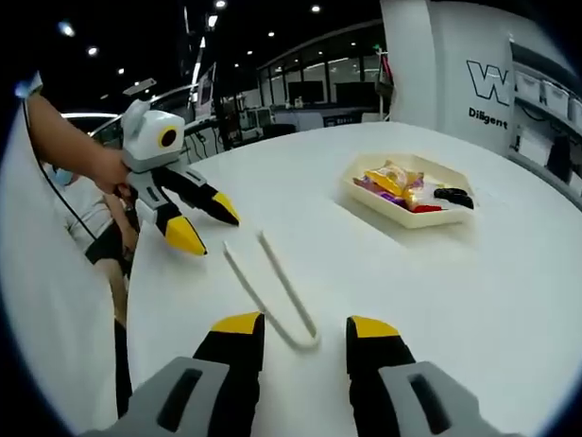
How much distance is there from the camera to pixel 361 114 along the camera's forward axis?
6.992ft

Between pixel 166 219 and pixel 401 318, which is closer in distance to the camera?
pixel 401 318

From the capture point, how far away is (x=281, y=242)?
0.706 feet

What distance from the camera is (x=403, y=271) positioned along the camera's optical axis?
0.514ft

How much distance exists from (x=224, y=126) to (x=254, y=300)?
94.5 cm

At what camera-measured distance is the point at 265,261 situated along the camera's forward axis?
19.4 cm

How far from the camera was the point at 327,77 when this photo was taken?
342.2cm

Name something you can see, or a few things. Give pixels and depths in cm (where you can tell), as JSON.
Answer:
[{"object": "food-filled tray", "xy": [410, 192], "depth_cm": 20.2}, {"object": "white logo-lettered wall", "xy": [479, 75]}, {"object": "white table", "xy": [479, 302]}]

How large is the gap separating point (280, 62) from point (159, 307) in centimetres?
592.7

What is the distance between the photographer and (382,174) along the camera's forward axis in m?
0.221

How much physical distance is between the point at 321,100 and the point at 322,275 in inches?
121.77

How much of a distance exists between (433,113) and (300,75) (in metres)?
3.528

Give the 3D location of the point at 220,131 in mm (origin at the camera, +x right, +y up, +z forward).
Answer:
(-358, 437, 897)

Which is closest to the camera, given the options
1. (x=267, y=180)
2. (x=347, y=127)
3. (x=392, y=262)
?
(x=392, y=262)

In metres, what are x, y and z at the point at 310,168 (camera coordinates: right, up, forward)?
(0.038, 0.099, 0.389)

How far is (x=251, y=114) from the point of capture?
4311mm

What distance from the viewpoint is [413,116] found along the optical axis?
74.21 inches

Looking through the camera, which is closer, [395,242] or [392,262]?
[392,262]
